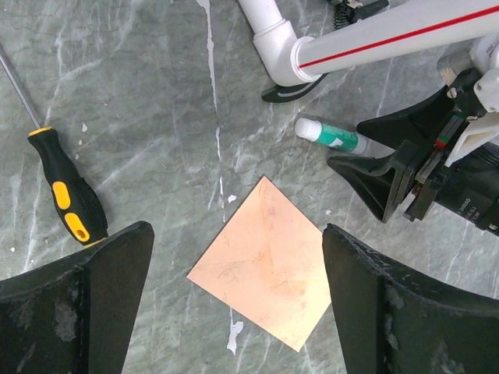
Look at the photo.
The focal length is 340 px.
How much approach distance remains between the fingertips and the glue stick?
154 mm

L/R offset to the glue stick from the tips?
Right: 65 mm

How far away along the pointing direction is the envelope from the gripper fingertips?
62 mm

